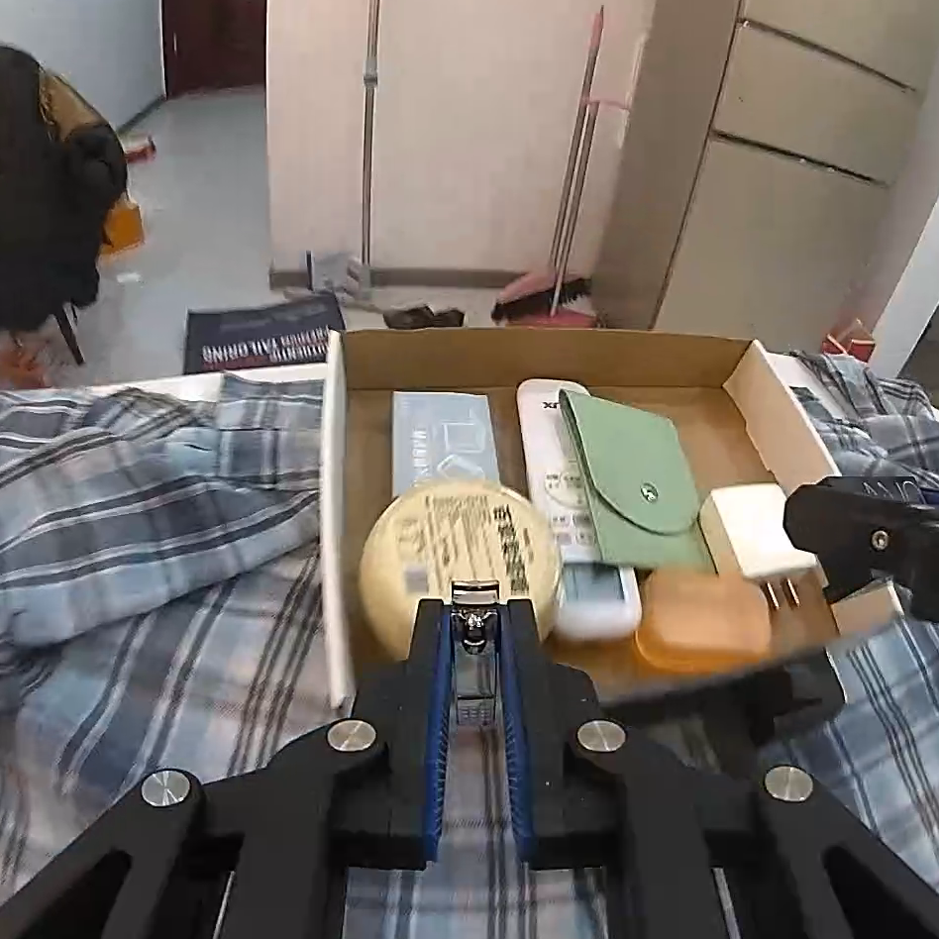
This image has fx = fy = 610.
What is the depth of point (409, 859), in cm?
6.5
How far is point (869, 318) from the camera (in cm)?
148.2
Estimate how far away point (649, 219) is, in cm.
133.0
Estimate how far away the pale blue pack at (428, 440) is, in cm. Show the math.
Physical size ~ 4.7 cm
Opposite edges: (392, 445), (493, 433)
Apparent size = sqrt((493 - 392)**2 + (445 - 433)**2) = 102 px
Depth = focal length * physical size / apparent size = 610 * 4.7 / 102 = 28.1 cm
